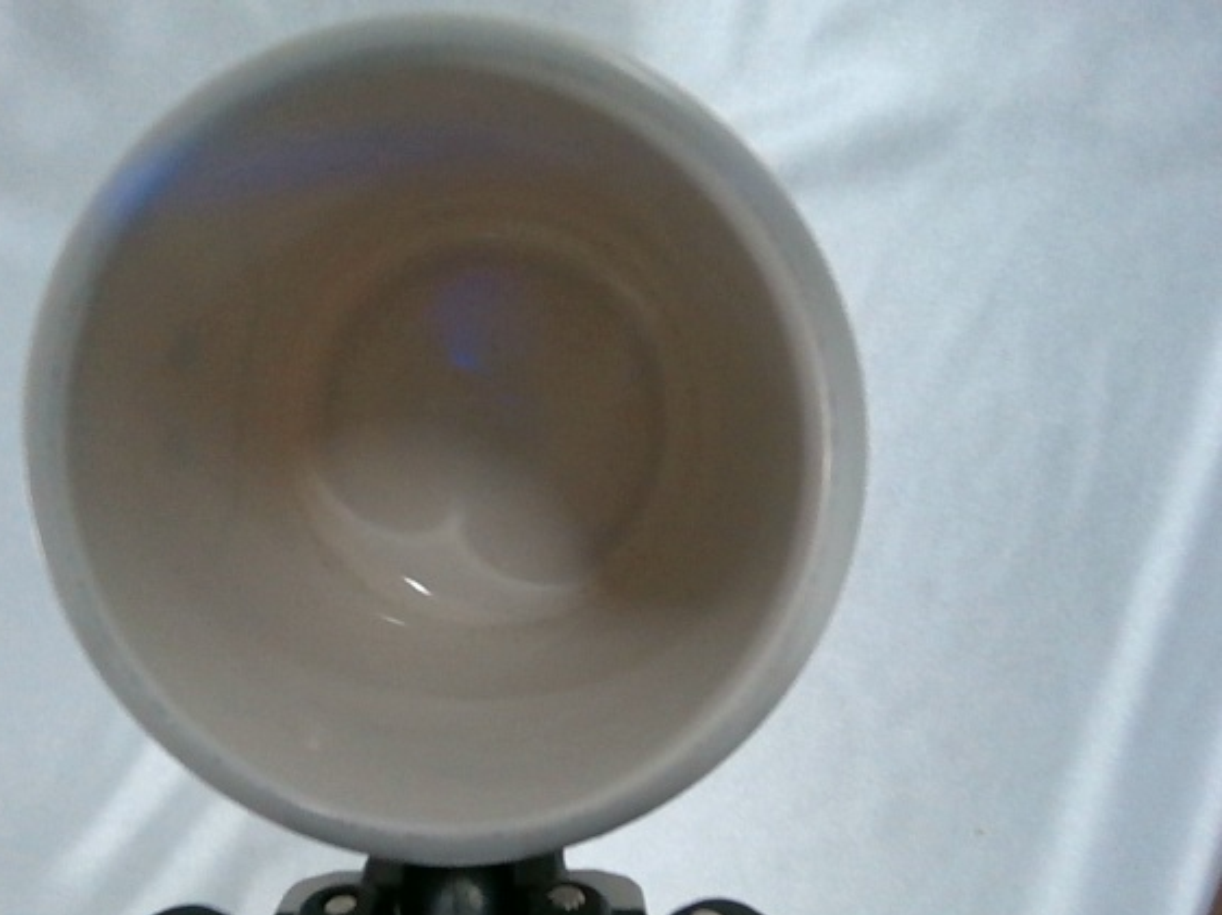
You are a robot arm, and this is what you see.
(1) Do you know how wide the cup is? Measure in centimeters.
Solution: Probably around 10.1 cm.
